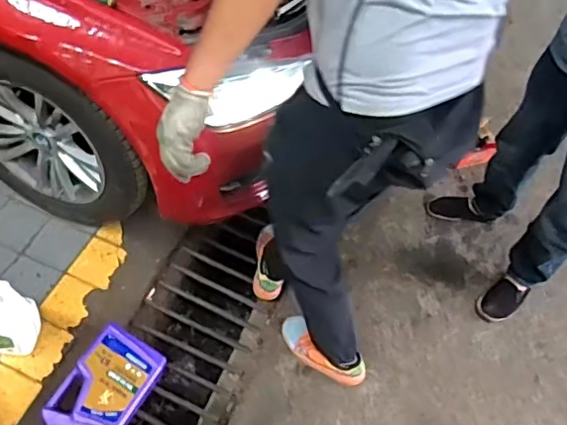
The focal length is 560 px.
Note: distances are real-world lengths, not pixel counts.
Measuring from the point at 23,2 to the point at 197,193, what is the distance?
2.261ft

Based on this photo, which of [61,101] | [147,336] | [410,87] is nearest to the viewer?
[410,87]

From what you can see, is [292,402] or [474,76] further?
[292,402]

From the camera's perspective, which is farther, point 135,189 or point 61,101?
point 135,189

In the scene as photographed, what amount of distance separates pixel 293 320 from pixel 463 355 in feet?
1.75

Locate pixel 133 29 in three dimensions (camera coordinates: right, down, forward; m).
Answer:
(-0.350, -0.427, 1.289)

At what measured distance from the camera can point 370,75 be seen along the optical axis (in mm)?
886

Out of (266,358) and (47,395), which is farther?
(266,358)

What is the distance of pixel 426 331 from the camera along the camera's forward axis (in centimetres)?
179.5

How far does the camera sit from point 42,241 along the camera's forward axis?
174.5cm

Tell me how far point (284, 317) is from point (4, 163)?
0.99 meters

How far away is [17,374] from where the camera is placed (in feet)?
4.78

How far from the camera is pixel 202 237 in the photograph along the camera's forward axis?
1855 millimetres

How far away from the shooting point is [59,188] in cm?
169.3

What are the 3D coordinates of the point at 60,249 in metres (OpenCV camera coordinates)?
(-0.703, 0.116, 1.736)

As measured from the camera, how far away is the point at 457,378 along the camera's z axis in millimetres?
1712

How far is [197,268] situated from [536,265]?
1087mm

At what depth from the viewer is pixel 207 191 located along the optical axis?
167.7 centimetres

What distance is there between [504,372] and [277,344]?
687 millimetres

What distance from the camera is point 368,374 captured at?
5.445ft

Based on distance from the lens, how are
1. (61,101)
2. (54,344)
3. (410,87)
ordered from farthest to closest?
(54,344) > (61,101) > (410,87)

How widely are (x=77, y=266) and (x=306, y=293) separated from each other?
0.74m

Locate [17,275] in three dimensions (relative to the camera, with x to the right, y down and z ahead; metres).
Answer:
(-0.801, 0.191, 1.645)
